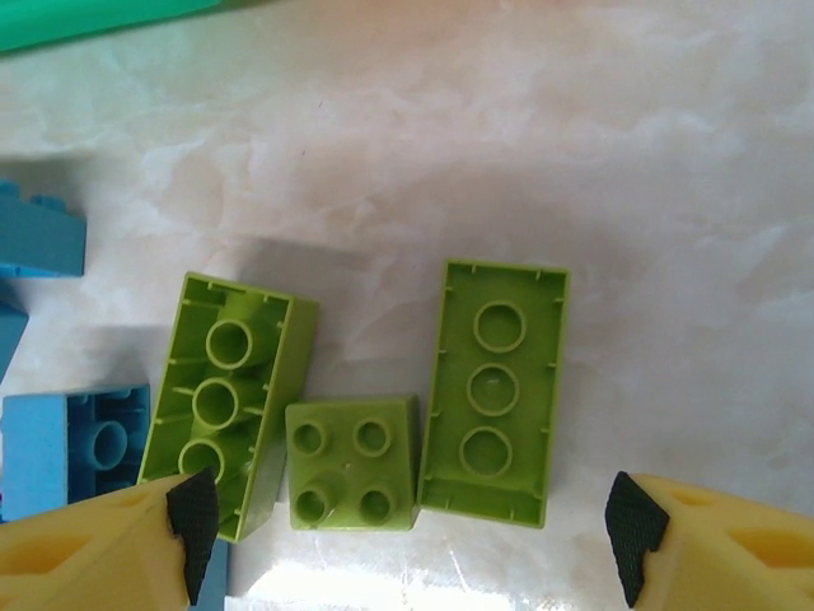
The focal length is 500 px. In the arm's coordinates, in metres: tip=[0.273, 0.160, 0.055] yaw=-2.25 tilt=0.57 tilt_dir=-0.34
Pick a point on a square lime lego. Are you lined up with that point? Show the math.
Square lime lego: pixel (351, 446)
Going straight down, the gripper lands at: (437, 460)
Gap right in the image ≈ -0.020 m
Gap up in the image ≈ 0.004 m
Image right, in the arm's axes = (cos(yaw), sin(yaw)) = (cos(-2.25), sin(-2.25)) = (-0.628, -0.778)
Image up, in the arm's axes = (-sin(yaw), cos(yaw)) = (0.778, -0.628)
Move = gap right × image right + gap up × image up = -0.020 × (-0.628, -0.778) + 0.004 × (0.778, -0.628) = (0.016, 0.013) m
Target = tip + move = (0.273, 0.160) + (0.016, 0.013) = (0.289, 0.173) m
Length of the move = √(0.016² + 0.013²) = 0.021 m
Lined up (within 0.02 m)? 0.021 ≥ 0.02, so no
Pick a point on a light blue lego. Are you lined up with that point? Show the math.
Light blue lego: pixel (41, 236)
Going straight down, the gripper lands at: (437, 460)
Gap right in the image ≈ -0.117 m
Gap up in the image ≈ 0.062 m
Image right, in the arm's axes = (cos(yaw), sin(yaw)) = (cos(-2.25), sin(-2.25)) = (-0.628, -0.778)
Image up, in the arm's axes = (-sin(yaw), cos(yaw)) = (0.778, -0.628)
Move = gap right × image right + gap up × image up = -0.117 × (-0.628, -0.778) + 0.062 × (0.778, -0.628) = (0.122, 0.052) m
Target = tip + move = (0.273, 0.160) + (0.122, 0.052) = (0.395, 0.212) m
Length of the move = √(0.122² + 0.052²) = 0.133 m
Lined up (within 0.02 m)? 0.133 ≥ 0.02, so no
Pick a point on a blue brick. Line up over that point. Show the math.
Blue brick: pixel (13, 321)
Going straight down, the gripper lands at: (437, 460)
Gap right in the image ≈ -0.140 m
Gap up in the image ≈ 0.038 m
Image right, in the arm's axes = (cos(yaw), sin(yaw)) = (cos(-2.25), sin(-2.25)) = (-0.628, -0.778)
Image up, in the arm's axes = (-sin(yaw), cos(yaw)) = (0.778, -0.628)
Move = gap right × image right + gap up × image up = -0.140 × (-0.628, -0.778) + 0.038 × (0.778, -0.628) = (0.117, 0.085) m
Target = tip + move = (0.273, 0.160) + (0.117, 0.085) = (0.390, 0.245) m
Length of the move = √(0.117² + 0.085²) = 0.145 m
Lined up before moving (within 0.02 m)? 0.145 ≥ 0.02, so no
